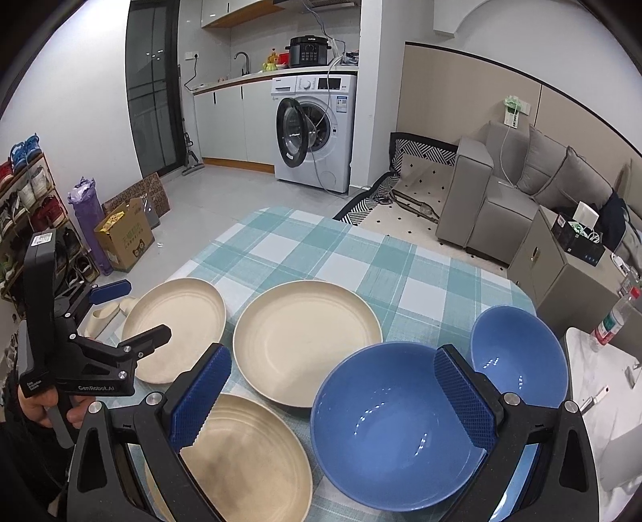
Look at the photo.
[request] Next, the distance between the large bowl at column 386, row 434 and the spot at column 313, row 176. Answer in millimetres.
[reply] It comes to 1675 mm.
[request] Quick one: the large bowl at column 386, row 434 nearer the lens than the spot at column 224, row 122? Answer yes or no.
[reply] Yes
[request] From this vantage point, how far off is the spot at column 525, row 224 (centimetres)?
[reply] It's about 89.8 cm away.
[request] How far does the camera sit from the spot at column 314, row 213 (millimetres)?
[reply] I'd say 1478 mm.
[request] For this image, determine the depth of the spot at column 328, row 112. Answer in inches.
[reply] Roughly 50.2 in.
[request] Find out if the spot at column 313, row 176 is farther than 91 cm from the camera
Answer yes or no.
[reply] Yes
